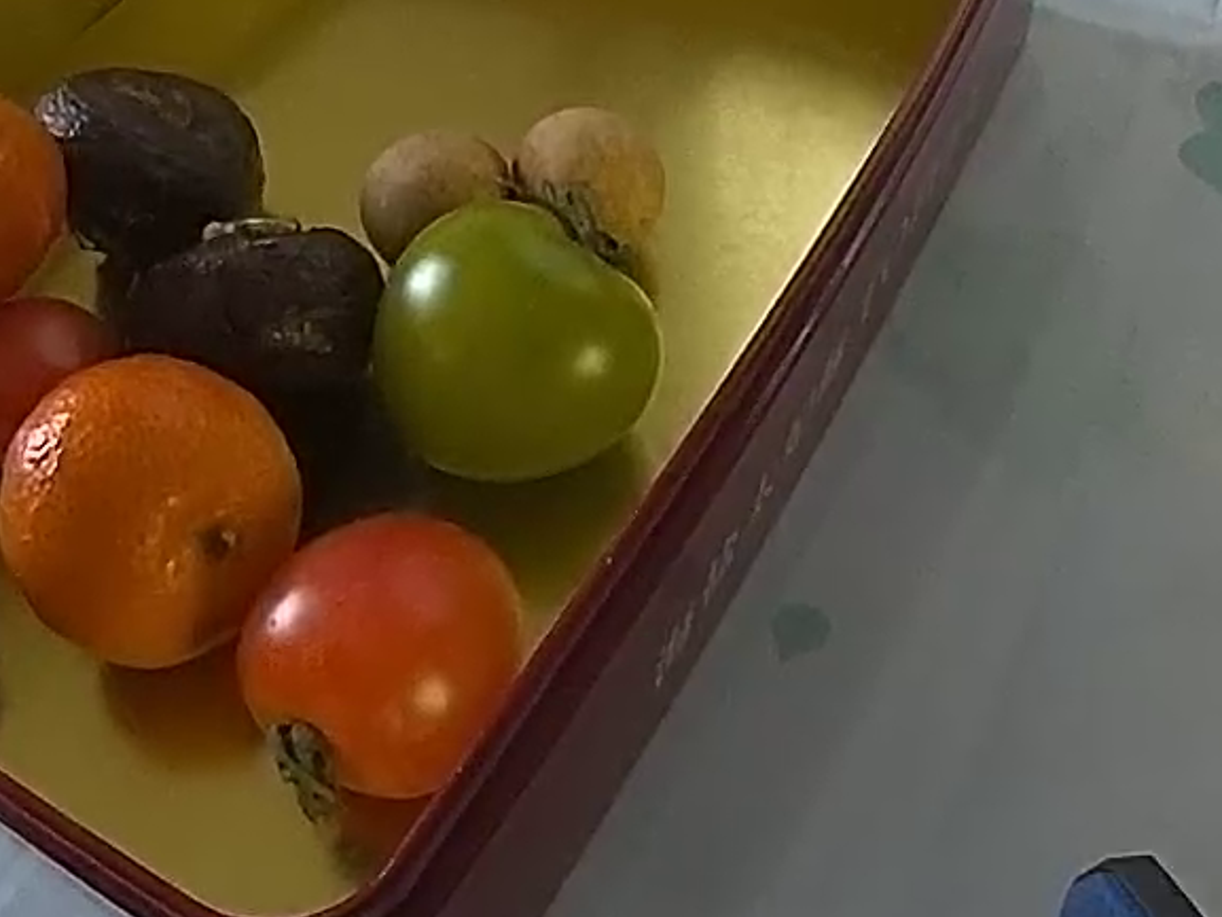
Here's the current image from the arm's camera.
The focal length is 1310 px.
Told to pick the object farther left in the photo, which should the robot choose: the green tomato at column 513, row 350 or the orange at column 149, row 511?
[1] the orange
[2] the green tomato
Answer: [1]
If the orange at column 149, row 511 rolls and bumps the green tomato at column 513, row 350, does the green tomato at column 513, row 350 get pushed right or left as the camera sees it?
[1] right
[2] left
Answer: [1]
